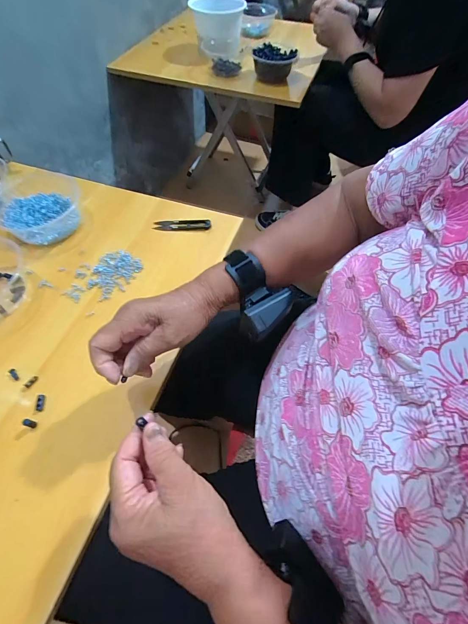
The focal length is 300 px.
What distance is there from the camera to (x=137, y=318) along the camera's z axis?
0.928ft

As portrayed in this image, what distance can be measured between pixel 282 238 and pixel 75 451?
346mm

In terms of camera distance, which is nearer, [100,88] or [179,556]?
[179,556]

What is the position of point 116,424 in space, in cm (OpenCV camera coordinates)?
(-14.7, 14.1, 38.2)

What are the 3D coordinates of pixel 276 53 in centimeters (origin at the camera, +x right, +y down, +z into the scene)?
(12.0, -72.9, 83.8)

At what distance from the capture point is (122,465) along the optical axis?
23.9cm

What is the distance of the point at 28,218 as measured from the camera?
520 millimetres

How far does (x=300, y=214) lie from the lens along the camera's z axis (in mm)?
337

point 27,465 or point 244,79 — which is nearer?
point 27,465

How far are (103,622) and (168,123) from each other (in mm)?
1498

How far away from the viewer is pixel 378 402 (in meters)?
0.198

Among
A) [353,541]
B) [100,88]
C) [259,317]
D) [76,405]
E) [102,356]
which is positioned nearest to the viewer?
[353,541]

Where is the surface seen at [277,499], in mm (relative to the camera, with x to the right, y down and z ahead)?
(41, 177, 286)

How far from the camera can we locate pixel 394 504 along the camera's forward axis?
16.7 cm

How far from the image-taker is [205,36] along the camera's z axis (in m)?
0.970

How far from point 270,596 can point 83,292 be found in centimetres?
43.0

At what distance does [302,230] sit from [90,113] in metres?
0.920

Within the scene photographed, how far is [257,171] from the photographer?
1417 mm

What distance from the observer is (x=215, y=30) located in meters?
0.959

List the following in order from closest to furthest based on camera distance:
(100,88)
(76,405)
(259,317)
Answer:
(259,317), (76,405), (100,88)

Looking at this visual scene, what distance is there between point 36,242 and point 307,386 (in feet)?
1.622

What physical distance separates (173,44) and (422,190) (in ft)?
3.779

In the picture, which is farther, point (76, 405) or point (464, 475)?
point (76, 405)
